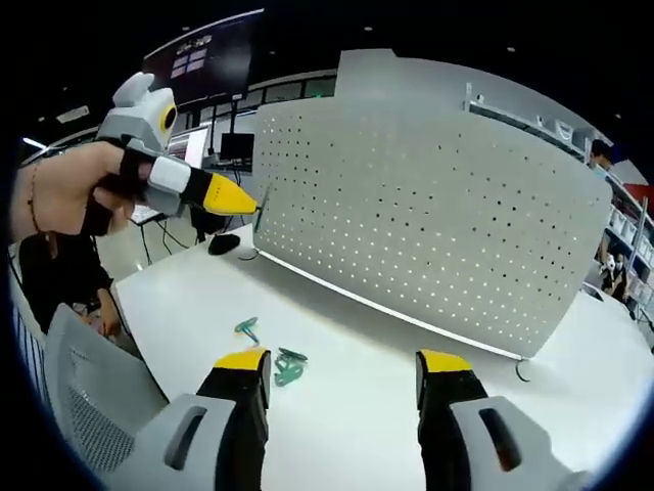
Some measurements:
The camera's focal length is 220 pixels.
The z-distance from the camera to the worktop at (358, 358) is 30.0 centimetres.
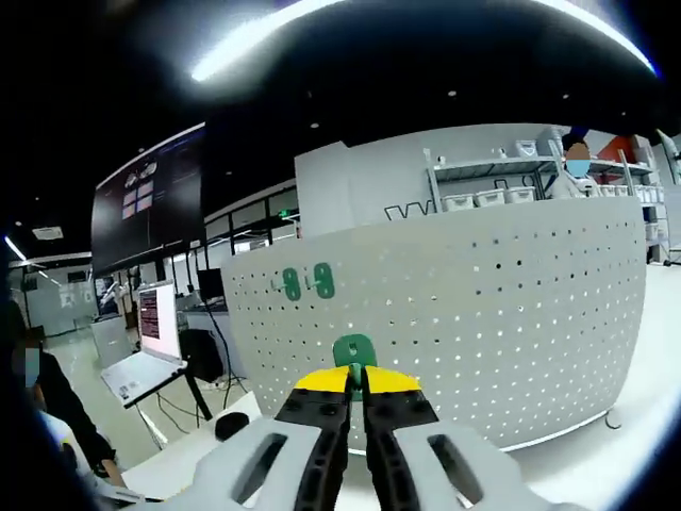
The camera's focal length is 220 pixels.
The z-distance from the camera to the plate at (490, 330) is 21.3 centimetres.
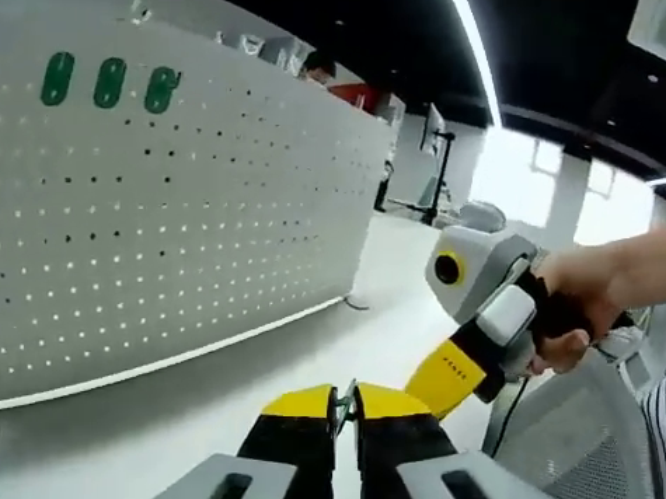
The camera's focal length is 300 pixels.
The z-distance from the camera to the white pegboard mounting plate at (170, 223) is 27.3 centimetres.
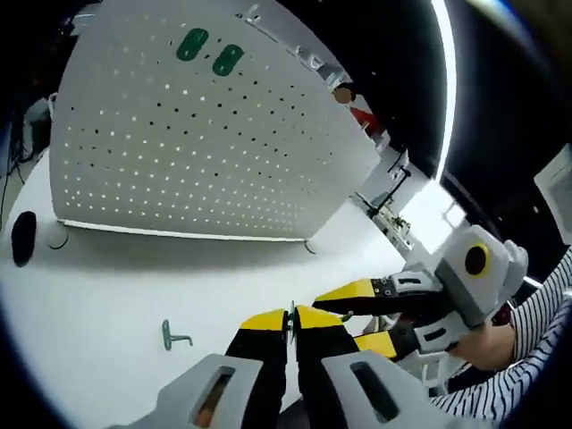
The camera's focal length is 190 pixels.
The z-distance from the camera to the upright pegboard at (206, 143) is 23.6 centimetres.
